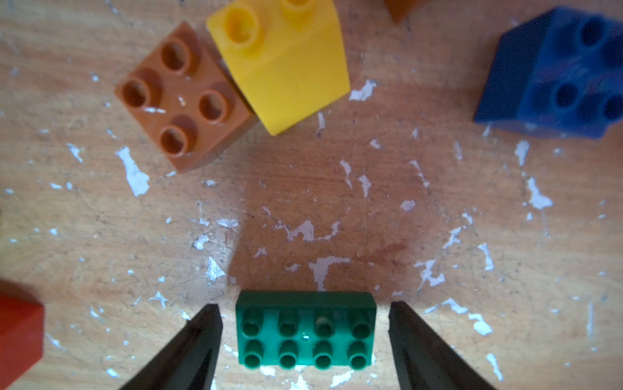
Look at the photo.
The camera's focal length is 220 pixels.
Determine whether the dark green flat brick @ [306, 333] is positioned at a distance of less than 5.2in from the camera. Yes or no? yes
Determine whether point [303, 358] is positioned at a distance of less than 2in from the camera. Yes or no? no
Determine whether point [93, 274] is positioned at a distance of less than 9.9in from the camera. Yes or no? yes
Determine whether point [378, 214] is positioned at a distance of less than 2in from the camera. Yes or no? no
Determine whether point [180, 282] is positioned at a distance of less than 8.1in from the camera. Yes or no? yes
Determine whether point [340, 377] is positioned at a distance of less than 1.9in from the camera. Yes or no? no
